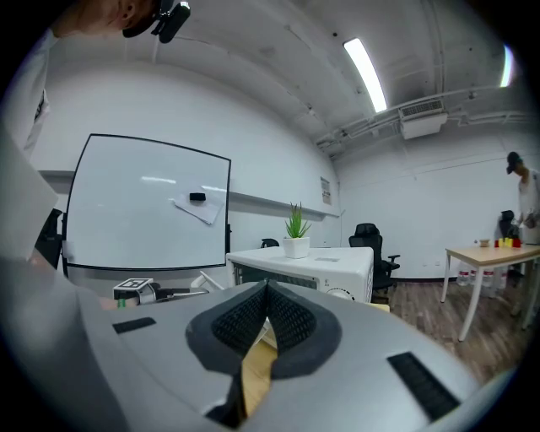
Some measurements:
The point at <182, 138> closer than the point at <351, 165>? yep
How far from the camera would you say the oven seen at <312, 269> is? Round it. ~0.2 metres
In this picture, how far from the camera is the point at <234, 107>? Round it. ~1.3 metres
